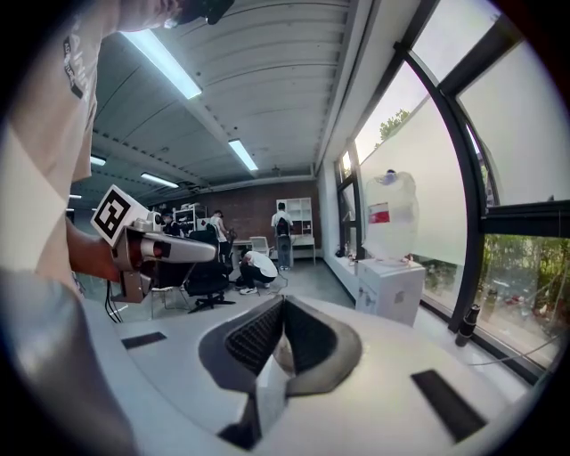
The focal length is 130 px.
Given the spot at pixel (298, 266) and the spot at pixel (315, 144), the farther one from the lens is the spot at pixel (298, 266).
The distance of the spot at pixel (298, 266) from the spot at pixel (267, 183) is about 2.63 meters.
The photo places the spot at pixel (267, 183) at a depth of 4.04 meters.
In the real scene, the spot at pixel (315, 144) and the spot at pixel (168, 249) are separated by 3.30 meters, point to point.
The spot at pixel (294, 109) lies at a distance from the spot at pixel (200, 147) of about 2.03 meters.
